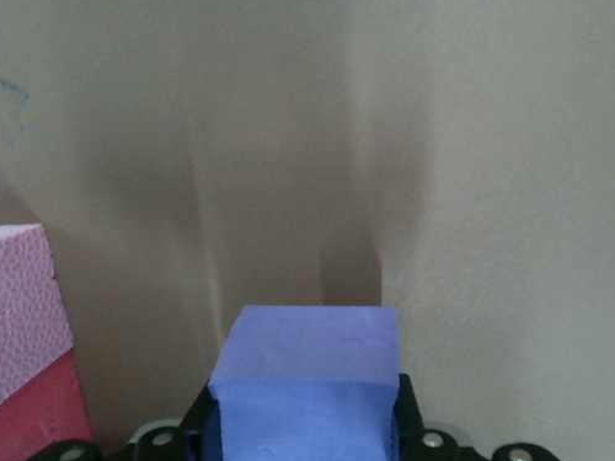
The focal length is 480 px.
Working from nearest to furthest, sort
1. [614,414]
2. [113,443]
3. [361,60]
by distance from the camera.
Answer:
[361,60]
[614,414]
[113,443]

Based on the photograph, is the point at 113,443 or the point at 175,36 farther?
the point at 113,443

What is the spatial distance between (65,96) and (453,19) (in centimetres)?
15.8

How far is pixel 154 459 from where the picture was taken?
10.8 centimetres

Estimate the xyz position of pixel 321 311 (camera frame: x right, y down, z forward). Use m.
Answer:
(0.005, 0.030, 0.177)

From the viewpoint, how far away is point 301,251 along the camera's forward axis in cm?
20.5

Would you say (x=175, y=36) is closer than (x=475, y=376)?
Yes

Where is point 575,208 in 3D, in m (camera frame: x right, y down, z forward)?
(0.110, -0.009, 0.187)

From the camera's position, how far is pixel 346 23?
0.181 meters

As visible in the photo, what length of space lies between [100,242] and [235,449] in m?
0.119

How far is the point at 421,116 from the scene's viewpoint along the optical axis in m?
0.186

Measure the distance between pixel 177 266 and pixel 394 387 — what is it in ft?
0.389

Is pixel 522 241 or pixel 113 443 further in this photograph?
pixel 113 443

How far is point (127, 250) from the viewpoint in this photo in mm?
215

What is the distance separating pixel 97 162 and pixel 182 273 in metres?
0.059

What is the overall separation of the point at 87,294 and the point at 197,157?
0.083m

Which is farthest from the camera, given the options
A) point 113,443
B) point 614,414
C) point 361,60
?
point 113,443

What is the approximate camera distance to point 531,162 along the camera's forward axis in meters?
0.185

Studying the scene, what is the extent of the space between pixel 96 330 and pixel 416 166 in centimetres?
16.3

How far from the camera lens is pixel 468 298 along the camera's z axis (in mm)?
202

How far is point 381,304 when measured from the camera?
0.679ft

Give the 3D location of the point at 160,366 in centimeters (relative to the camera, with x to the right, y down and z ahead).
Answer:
(-6.9, 6.4, 22.7)

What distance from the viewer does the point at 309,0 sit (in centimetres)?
18.1
